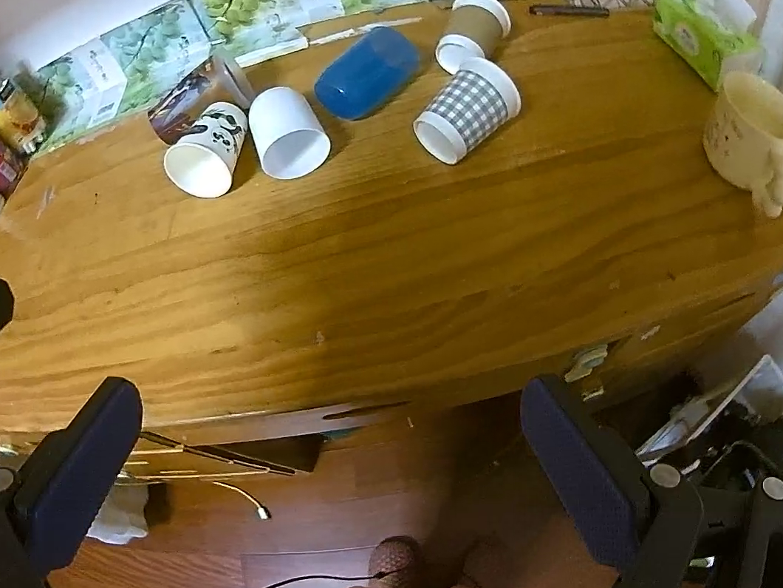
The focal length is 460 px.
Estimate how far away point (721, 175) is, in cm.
32.0
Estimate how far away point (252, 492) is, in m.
0.976
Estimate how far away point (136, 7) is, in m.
0.567
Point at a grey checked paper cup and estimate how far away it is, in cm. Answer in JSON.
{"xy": [479, 97], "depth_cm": 36.7}
